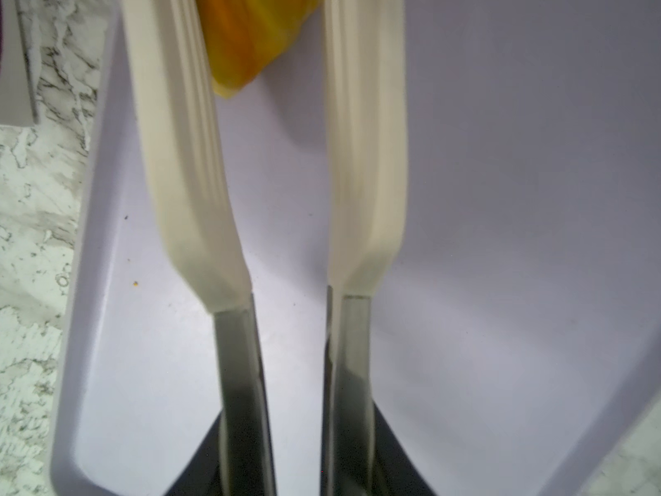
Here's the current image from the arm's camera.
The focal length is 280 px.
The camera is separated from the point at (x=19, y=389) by 13.6 cm.
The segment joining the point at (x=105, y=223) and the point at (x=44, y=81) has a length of 5.8 cm.
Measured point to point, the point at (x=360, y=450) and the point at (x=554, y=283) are 12.6 cm apart.
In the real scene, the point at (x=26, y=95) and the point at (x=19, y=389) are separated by 14.3 cm, point to point.
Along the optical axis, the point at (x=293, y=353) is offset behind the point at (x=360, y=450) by 7.6 cm.
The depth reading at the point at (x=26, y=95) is 9.7 cm.
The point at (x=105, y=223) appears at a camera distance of 11.4 cm.
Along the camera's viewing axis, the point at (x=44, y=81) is 9.9 cm out.
